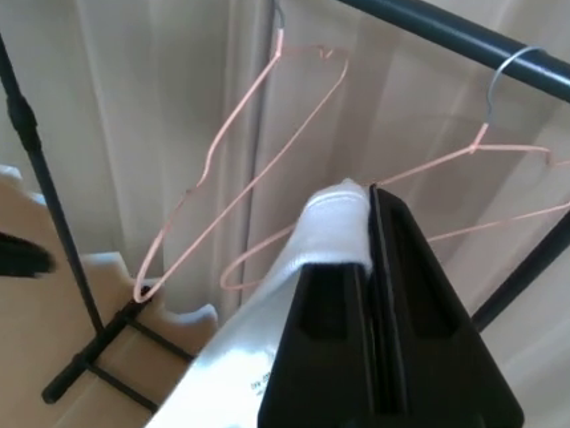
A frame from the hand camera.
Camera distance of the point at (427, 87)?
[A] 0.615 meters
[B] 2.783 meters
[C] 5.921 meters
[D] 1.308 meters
A
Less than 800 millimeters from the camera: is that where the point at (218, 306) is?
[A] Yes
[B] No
B
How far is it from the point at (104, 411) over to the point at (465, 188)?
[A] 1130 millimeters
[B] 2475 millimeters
A
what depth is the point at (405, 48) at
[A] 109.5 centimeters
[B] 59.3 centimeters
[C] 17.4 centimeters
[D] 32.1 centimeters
B
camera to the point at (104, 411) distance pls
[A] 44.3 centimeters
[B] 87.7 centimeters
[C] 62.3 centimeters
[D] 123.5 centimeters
D
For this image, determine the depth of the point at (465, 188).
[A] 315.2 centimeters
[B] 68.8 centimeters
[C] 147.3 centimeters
B
